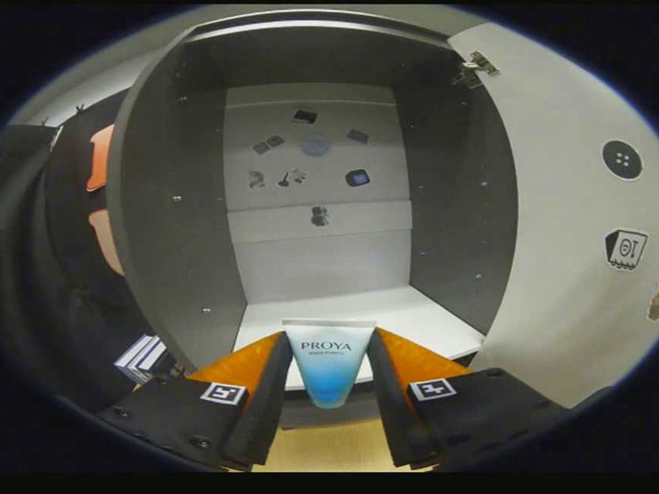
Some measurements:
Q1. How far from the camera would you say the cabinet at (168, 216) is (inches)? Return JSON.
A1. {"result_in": 8.1}

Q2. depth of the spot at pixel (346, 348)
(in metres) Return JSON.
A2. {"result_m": 0.141}

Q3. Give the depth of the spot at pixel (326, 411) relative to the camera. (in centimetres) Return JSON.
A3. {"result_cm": 37.2}

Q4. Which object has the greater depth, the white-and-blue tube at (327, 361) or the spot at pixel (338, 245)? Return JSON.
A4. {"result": "spot at pixel (338, 245)"}

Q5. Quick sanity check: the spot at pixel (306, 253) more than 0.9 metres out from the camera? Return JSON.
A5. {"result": false}

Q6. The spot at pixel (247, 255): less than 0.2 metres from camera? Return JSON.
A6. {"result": false}

